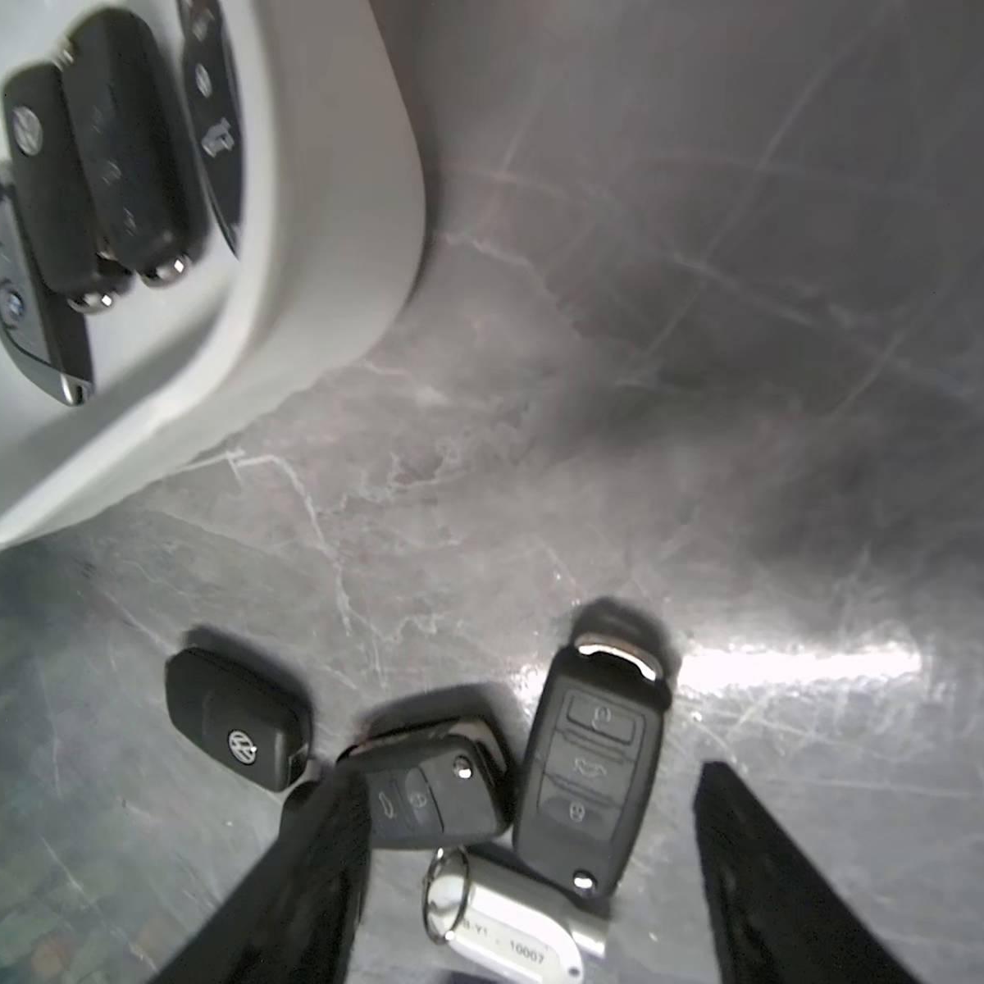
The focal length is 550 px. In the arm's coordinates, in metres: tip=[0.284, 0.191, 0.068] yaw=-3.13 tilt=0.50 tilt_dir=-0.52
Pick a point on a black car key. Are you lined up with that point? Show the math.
Black car key: pixel (591, 760)
Spot straight below the gripper: (604, 648)
Gap right in the picture: about 0.000 m
Gap up in the picture: about -0.026 m
Picture right, in the arm's axes = (cos(yaw), sin(yaw)) = (cos(-3.13), sin(-3.13)) = (-1.000, -0.012)
Picture up, in the arm's axes = (-sin(yaw), cos(yaw)) = (0.012, -1.000)
Move = gap right * picture right + gap up * picture up = 0.000 * (-1.000, -0.012) + (-0.026) * (0.012, -1.000) = (0.000, 0.026) m
Target = tip + move = (0.284, 0.191) + (0.000, 0.026) = (0.284, 0.217) m
Distance to move = sqrt(0.000^2 + 0.026^2) = 0.026 m
Lined up (within 0.02 m)? 0.026 >= 0.02, so no
